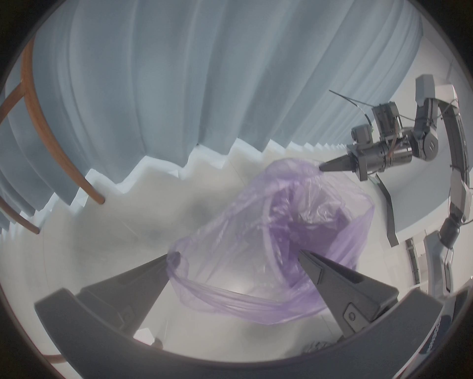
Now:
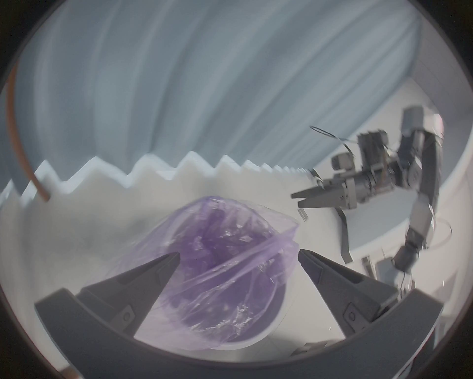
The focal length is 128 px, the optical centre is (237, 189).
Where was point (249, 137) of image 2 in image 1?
[290, 118]
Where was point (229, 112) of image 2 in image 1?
[270, 94]
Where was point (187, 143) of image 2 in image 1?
[235, 130]
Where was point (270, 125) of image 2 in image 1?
[310, 103]
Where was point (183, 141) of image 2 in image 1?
[233, 128]
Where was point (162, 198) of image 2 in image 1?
[218, 185]
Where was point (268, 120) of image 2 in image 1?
[307, 98]
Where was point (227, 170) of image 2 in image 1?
[272, 153]
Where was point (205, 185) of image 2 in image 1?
[255, 170]
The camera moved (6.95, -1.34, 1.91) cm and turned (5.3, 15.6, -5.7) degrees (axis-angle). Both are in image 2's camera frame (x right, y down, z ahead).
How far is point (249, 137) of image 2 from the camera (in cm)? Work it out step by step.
Same point in image 1: (290, 118)
Lens distortion: too large to triangulate
Depth: about 64.1 cm
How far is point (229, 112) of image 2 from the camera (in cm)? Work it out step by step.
Same point in image 1: (270, 94)
Lens distortion: too large to triangulate
Depth: about 42.9 cm
